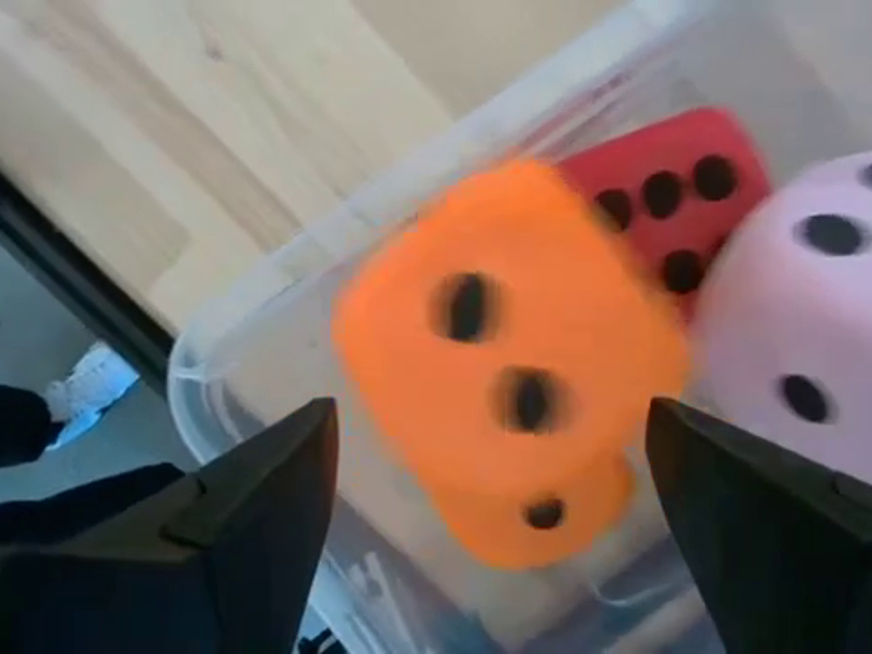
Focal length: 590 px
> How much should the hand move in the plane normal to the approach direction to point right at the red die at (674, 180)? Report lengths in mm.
It's 72 mm to the right and 29 mm up in the gripper's frame.
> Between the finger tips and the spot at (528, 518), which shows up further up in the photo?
The finger tips are further up in the photo.
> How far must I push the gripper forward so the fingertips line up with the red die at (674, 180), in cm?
12.2 cm ahead.
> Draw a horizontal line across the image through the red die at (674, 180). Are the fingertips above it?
No.
